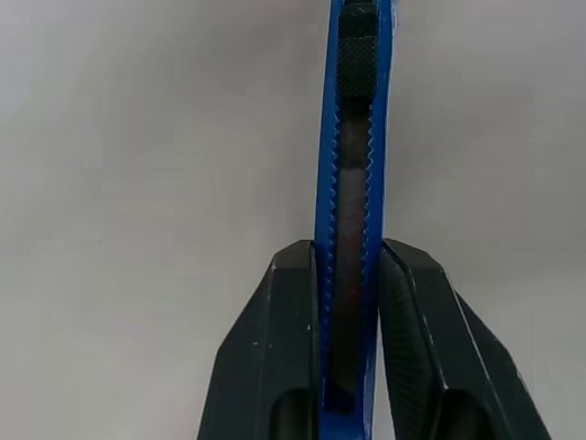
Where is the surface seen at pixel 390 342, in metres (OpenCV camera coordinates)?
(0.017, 0.022, 0.078)

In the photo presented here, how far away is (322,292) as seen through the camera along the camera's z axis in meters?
0.089

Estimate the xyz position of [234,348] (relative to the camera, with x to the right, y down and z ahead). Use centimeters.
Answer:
(-0.9, 1.9, 6.6)

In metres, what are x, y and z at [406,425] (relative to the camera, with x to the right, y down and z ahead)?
(0.018, 0.033, 0.069)

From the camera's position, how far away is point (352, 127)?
0.309 ft

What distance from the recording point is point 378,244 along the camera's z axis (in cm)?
9.0

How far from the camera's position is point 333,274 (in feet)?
0.293

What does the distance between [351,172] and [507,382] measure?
0.050 metres

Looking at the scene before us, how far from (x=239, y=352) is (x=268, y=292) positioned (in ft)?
0.038

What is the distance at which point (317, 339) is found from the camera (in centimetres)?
6.5

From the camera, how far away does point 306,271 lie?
2.98 inches

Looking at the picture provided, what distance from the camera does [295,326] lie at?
6.6cm

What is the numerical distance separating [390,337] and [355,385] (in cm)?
1.6

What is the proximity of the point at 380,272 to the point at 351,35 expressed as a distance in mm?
52

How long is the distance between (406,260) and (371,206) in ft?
0.056

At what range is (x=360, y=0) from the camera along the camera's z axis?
0.097 metres

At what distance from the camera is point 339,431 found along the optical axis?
3.49 inches
